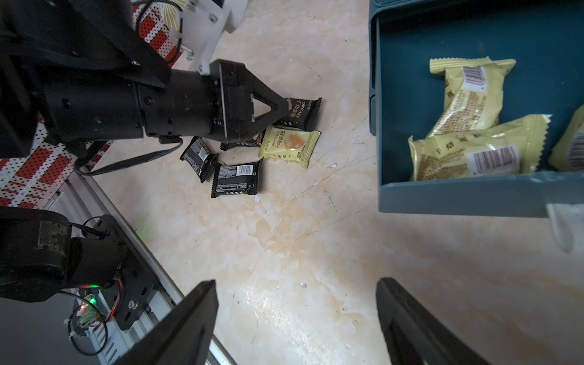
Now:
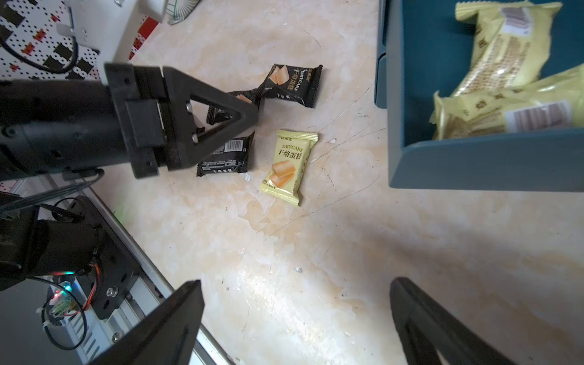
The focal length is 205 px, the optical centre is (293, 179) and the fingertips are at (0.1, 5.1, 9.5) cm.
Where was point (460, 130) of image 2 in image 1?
[433, 166]
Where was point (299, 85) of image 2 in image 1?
[300, 114]
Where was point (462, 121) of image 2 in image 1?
[435, 159]
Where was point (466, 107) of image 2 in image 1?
[438, 147]
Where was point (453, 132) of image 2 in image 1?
[427, 167]
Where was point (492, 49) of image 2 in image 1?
[456, 100]
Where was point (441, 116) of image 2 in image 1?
[415, 156]
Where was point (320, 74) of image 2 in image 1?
[319, 106]
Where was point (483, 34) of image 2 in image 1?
[450, 87]
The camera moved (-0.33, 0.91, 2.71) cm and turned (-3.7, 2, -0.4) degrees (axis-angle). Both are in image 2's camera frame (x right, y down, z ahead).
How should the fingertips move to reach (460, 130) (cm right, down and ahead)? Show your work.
Match in image 1: (433, 166)
Lens distortion: small
With the camera's turn undone = (433, 166) rotated by (3.7, -2, 0.4) degrees = (424, 154)
Parallax in x = 424 - 460 = -36 px
Pixels from centre = 424 - 293 = 131 px
Depth = (focal length * move right - pixels from centre * move ahead) / parallax = (205 * (-0.33) - 131 * 2.71) / (-36) = (-67.65 - 355.01) / (-36) = -422.66 / (-36) = 11.7 cm
Right of the camera = (x - centre x) * depth / focal length = (460 - 293) * 11.7 / 205 = 9.5 cm
Down from the camera = (y - centre y) * depth / focal length = (130 - 179) * 11.7 / 205 = -2.8 cm
From the fingertips = (right, down, depth) - fingertips = (9.5, -2.8, 11.7) - (0.1, 5.1, 9.5) = (9.4, -7.9, 2.2) cm
Between the fingers? no
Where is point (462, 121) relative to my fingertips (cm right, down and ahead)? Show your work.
Match in image 1: (435, 159)
Lens distortion: small
With the camera's turn undone = (435, 159) rotated by (3.7, -2, 0.4) degrees = (426, 147)
Parallax in x = 426 - 462 = -36 px
Pixels from centre = 426 - 293 = 133 px
Depth = (focal length * move right - pixels from centre * move ahead) / parallax = (205 * (-0.33) - 133 * 2.71) / (-36) = (-67.65 - 360.43) / (-36) = -428.08 / (-36) = 11.9 cm
Right of the camera ~ 9.9 cm
Down from the camera ~ -3.1 cm
From the fingertips = (right, down, depth) - fingertips = (9.9, -3.1, 11.9) - (0.1, 5.1, 9.5) = (9.8, -8.2, 2.4) cm
Between the fingers? no
